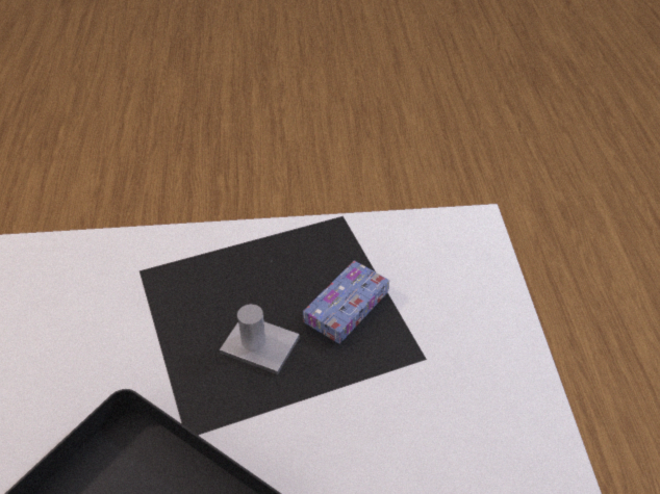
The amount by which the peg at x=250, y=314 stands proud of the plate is 6.0 centimetres.
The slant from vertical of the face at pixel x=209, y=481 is 90 deg.
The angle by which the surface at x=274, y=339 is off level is 0 deg.
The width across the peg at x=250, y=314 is 3.5 centimetres.
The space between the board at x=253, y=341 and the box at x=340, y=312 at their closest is 2.6 centimetres.
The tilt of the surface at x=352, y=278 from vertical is 90 deg.
